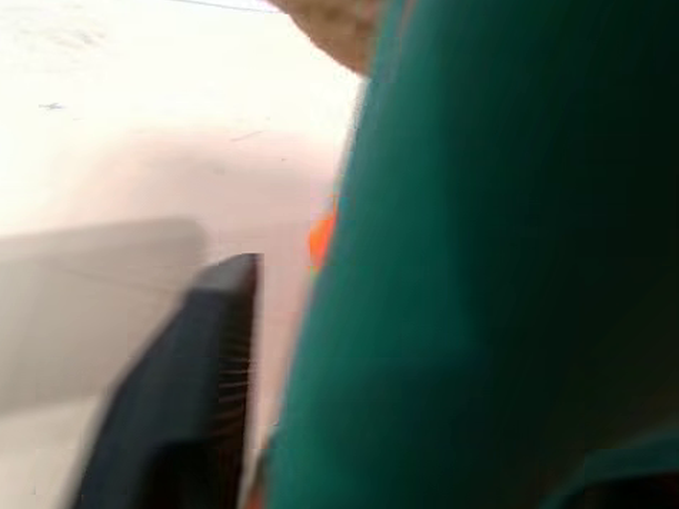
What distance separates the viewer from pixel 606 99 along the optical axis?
0.164 feet

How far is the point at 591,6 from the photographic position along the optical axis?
48mm

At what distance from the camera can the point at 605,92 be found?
5.0 centimetres

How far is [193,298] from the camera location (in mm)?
77

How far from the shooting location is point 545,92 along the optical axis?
0.05m

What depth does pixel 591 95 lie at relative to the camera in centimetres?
5.0

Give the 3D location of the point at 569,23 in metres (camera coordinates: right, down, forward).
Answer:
(0.020, -0.020, 0.049)

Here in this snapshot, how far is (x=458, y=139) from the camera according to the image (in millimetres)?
53

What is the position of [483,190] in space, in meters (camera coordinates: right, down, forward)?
(0.013, -0.006, 0.054)

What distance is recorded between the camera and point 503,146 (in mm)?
53

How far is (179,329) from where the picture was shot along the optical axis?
71 millimetres

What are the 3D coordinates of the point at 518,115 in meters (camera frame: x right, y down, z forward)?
(0.016, -0.013, 0.052)
